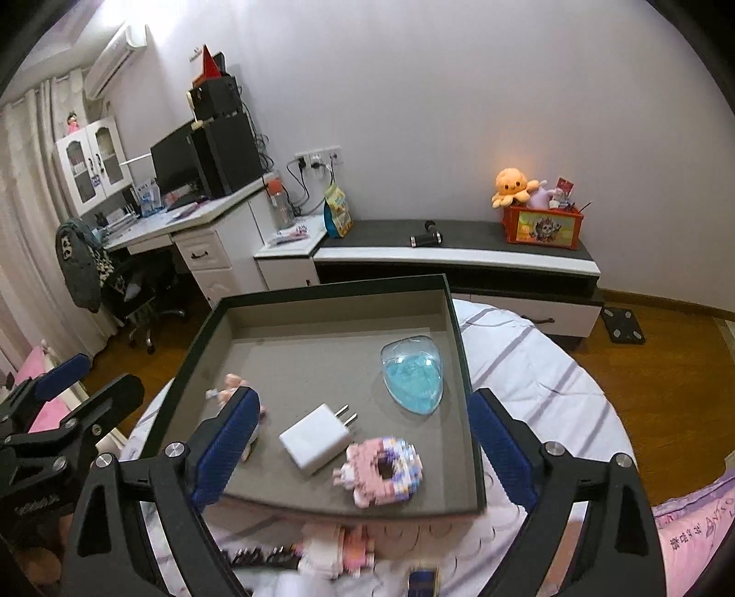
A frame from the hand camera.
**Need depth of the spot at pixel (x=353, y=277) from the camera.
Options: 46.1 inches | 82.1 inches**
46.1 inches

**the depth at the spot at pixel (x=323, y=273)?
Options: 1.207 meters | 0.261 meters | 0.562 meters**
1.207 meters

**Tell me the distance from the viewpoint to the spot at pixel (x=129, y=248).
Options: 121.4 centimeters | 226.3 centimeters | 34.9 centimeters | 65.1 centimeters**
121.4 centimeters

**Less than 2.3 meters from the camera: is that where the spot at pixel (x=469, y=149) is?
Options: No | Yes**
Yes

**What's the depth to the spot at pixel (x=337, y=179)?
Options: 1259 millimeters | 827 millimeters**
1259 millimeters

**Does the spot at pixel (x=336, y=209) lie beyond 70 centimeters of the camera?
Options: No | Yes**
Yes

